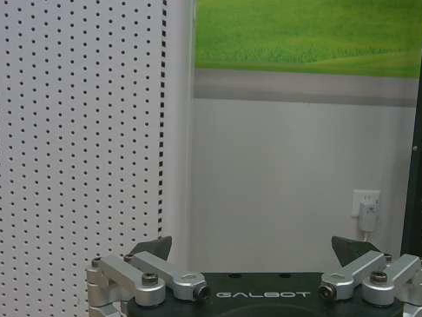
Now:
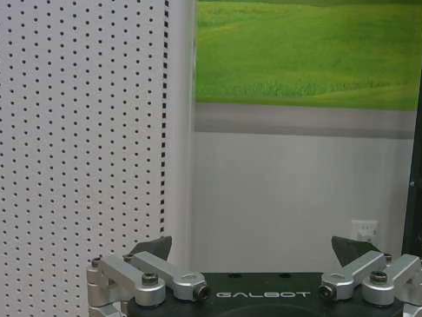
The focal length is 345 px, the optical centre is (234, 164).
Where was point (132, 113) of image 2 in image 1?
[130, 41]
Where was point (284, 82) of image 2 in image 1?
[285, 48]
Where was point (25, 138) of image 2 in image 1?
[19, 66]
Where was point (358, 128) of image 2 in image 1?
[359, 96]
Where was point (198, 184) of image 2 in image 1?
[197, 152]
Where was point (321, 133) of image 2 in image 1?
[322, 100]
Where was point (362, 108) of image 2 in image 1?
[364, 75]
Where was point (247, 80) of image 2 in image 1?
[247, 46]
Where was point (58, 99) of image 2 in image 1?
[54, 25]
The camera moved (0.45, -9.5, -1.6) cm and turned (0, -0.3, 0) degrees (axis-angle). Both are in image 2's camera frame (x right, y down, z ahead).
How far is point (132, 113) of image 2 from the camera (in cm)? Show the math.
Match in image 1: (130, 41)
Lens distortion: small
Corrected for the turn = (130, 41) rotated by (0, 0.3, 0) degrees = (132, 41)
Shift in y = 41 - 113 = -72 px
Pixels from centre = 41 - 164 = -123 px
Depth = (focal length * move down - pixels from centre * move ahead) / shift = (345 * (-9.5) - (-123) * (-1.6)) / (-72) = (-3277.5 - 196.8) / (-72) = -3474.3 / (-72) = 48.3 cm
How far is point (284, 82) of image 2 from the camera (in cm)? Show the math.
Match in image 1: (285, 48)
Lens distortion: small
Corrected for the turn = (285, 48) rotated by (0, 0.3, 0) degrees = (287, 48)
Shift in y = 48 - 82 = -34 px
Pixels from centre = 48 - 164 = -116 px
Depth = (focal length * move down - pixels from centre * move ahead) / shift = (345 * (-9.5) - (-116) * (-1.6)) / (-34) = (-3277.5 - 185.6) / (-34) = -3463.1 / (-34) = 101.9 cm
